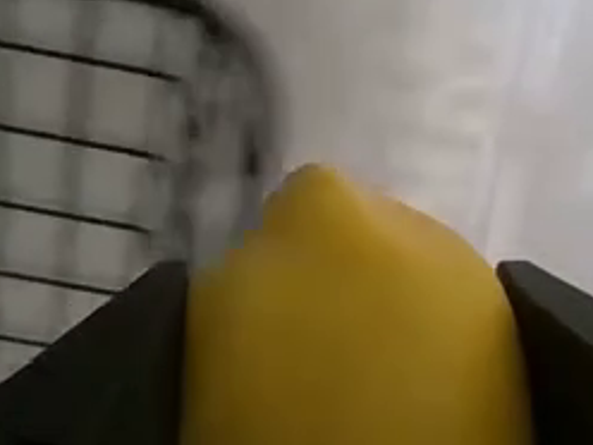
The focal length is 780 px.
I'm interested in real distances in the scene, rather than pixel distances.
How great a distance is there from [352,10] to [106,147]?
0.096 meters

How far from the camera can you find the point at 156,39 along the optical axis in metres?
0.248

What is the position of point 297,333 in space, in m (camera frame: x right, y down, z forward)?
(0.000, 0.012, 0.089)

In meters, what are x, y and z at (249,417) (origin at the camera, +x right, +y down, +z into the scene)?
(-0.005, 0.021, 0.088)

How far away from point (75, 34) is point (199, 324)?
180 millimetres

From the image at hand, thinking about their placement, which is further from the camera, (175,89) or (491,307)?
(175,89)

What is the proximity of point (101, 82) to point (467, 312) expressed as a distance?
0.632 feet

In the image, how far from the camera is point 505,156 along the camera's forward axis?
0.878 ft

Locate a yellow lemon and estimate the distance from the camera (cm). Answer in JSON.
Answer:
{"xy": [352, 376], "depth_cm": 8.7}

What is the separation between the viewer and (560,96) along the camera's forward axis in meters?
0.257

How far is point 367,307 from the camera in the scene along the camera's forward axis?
0.295 feet

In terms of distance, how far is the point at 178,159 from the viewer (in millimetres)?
268

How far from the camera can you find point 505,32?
24.7 cm

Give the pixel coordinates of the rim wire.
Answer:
[259, 96]

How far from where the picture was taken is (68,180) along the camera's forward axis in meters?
0.272

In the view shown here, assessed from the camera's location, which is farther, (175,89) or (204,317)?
(175,89)

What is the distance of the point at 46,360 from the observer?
7.6 cm

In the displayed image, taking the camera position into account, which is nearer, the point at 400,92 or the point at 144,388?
the point at 144,388

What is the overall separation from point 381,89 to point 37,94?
116mm
